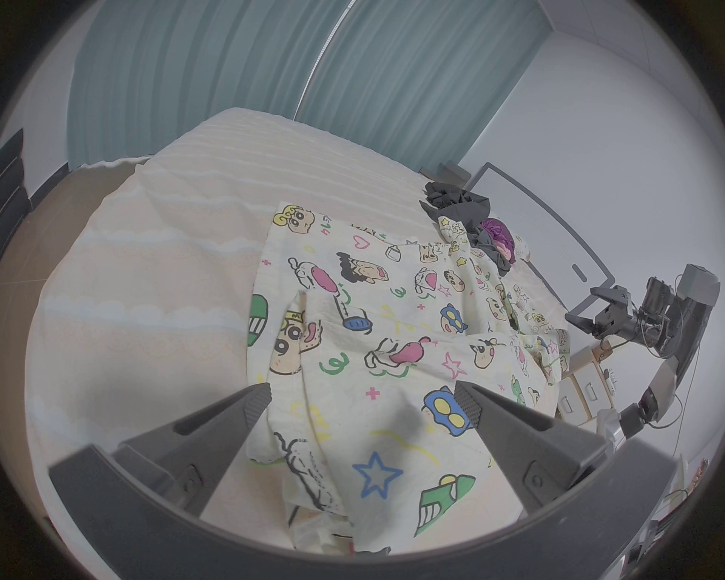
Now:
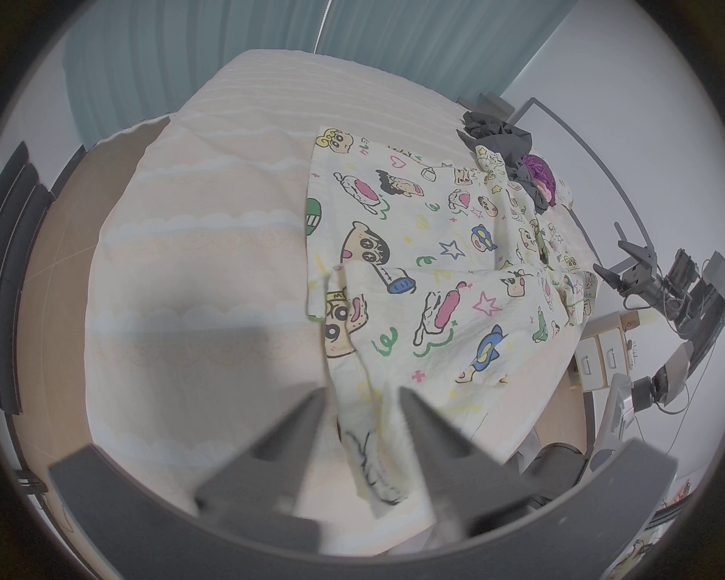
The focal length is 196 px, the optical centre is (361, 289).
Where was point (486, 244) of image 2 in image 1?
[456, 326]
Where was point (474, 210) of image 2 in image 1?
[441, 288]
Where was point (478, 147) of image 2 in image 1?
[441, 218]
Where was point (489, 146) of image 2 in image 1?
[451, 216]
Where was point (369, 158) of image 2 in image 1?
[330, 239]
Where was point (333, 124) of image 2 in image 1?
[296, 198]
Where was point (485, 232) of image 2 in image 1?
[454, 312]
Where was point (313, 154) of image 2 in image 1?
[268, 234]
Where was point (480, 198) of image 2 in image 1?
[446, 273]
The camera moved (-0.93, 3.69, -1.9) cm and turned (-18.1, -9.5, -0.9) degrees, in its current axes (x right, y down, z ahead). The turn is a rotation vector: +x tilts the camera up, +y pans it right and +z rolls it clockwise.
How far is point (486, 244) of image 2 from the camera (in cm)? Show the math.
Match in image 1: (456, 326)
Lens distortion: too large to triangulate
Estimated depth ≈ 22.0 cm
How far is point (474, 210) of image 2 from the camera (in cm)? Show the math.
Match in image 1: (441, 288)
Lens distortion: too large to triangulate
Estimated depth ≈ 24.9 cm
